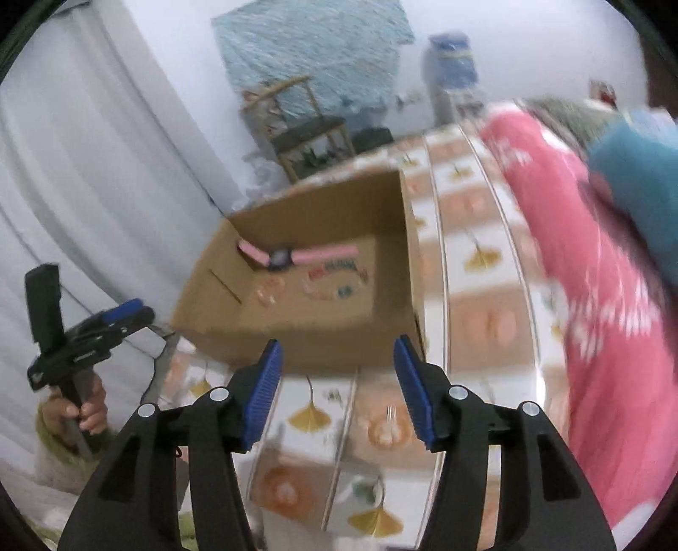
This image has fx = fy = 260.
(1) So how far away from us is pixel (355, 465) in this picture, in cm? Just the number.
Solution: 21.1
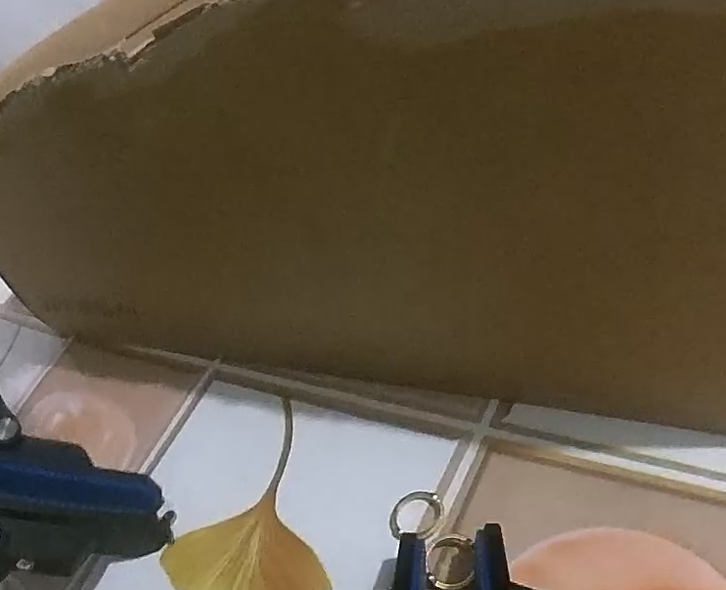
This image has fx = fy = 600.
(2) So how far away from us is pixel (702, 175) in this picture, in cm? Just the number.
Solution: 8.0
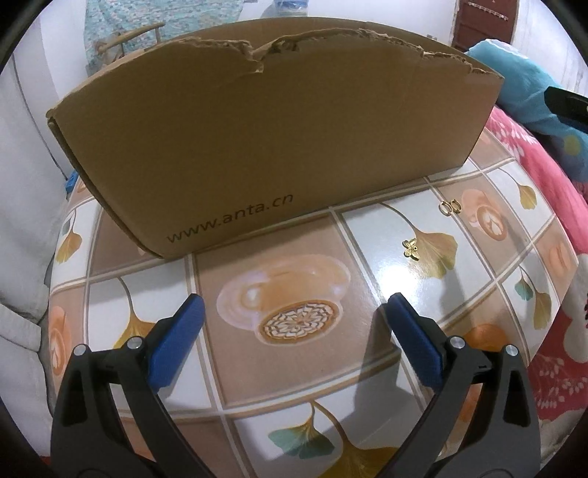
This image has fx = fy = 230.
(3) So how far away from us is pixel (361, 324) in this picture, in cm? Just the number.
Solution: 10.9
